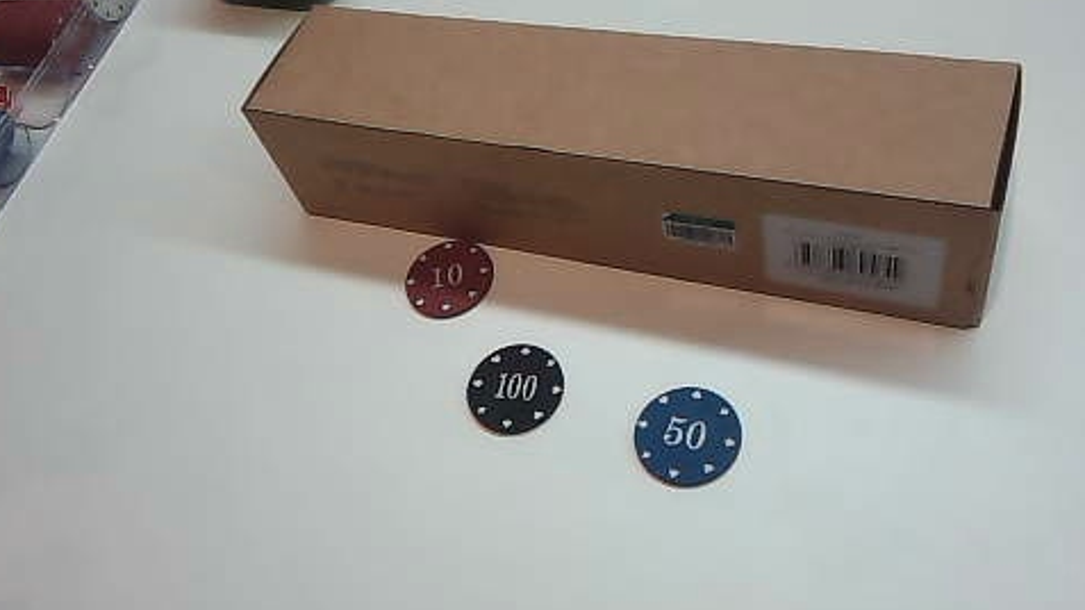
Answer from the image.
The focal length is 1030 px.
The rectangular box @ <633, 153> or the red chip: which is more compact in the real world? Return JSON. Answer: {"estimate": "red chip"}
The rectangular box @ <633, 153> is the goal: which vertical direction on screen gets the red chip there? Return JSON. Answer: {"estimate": "up"}
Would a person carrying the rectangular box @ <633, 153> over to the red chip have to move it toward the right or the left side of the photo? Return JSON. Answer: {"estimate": "left"}
